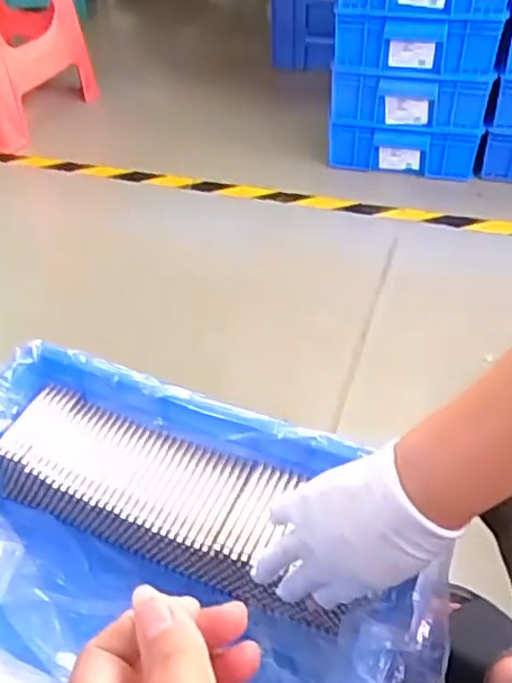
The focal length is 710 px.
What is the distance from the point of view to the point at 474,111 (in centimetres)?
132.0

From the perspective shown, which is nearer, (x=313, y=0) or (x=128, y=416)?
(x=128, y=416)

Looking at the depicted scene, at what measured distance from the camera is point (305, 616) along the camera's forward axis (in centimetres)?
57.8

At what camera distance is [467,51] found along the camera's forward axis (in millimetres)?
1253

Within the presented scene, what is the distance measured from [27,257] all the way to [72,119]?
35.0 cm

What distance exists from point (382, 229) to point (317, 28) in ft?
2.078

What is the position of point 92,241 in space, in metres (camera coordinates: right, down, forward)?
(-0.341, -0.207, 1.463)

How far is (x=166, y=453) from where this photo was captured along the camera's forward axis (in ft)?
2.083

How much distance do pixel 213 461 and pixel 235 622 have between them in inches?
13.74

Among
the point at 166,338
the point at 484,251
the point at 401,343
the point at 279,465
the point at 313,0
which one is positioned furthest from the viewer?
the point at 313,0

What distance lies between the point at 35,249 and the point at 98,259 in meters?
0.161

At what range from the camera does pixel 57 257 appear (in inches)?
58.84

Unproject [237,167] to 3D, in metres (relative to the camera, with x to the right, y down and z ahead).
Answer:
(-0.039, -0.354, 1.456)

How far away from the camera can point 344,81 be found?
1.308 m

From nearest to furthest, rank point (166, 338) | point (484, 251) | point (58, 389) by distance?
1. point (58, 389)
2. point (484, 251)
3. point (166, 338)

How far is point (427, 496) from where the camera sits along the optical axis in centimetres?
42.1

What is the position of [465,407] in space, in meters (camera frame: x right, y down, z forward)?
(0.116, 0.037, 0.399)

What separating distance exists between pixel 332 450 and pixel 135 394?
7.36 inches

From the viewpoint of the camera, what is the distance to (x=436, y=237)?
1.304 m

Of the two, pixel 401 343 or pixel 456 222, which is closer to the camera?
pixel 401 343

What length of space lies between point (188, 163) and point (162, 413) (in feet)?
3.391

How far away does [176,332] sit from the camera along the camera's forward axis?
1427 mm

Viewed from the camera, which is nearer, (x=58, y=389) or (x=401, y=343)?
(x=58, y=389)
